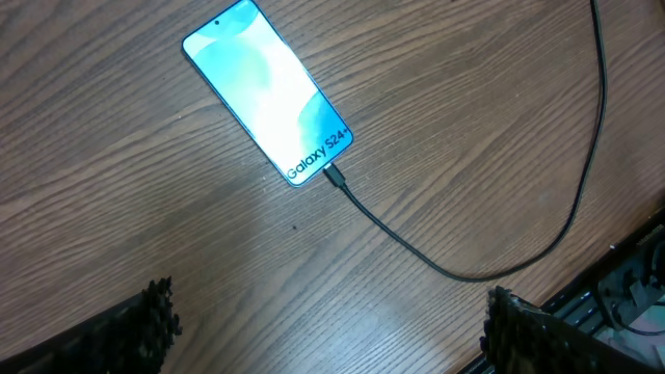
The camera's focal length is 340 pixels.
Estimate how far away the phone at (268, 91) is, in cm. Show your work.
Actual size ≈ 7.4 cm
Edges: (236, 117), (301, 66)
Apparent size = √((301 − 236)² + (117 − 66)²) = 83 px
Depth = focal length × actual size ÷ apparent size = 340 × 7.4 ÷ 83 = 30.3 cm
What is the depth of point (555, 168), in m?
0.388
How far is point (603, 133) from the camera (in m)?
0.404
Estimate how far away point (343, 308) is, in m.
0.331
